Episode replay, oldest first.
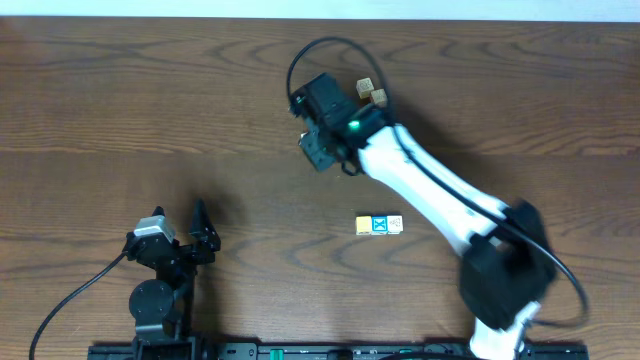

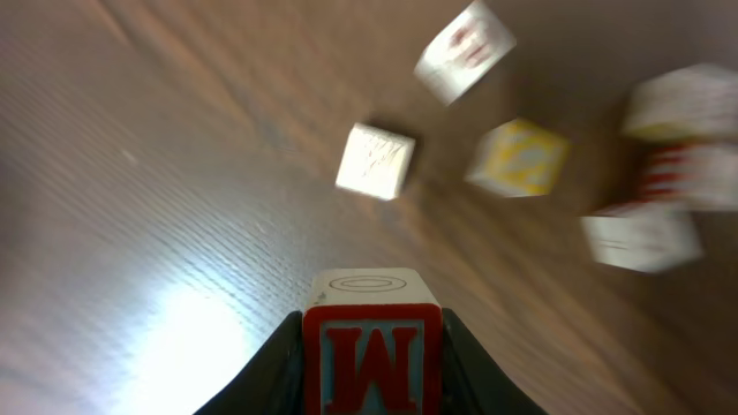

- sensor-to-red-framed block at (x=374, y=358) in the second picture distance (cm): 8
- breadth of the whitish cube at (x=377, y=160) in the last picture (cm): 3
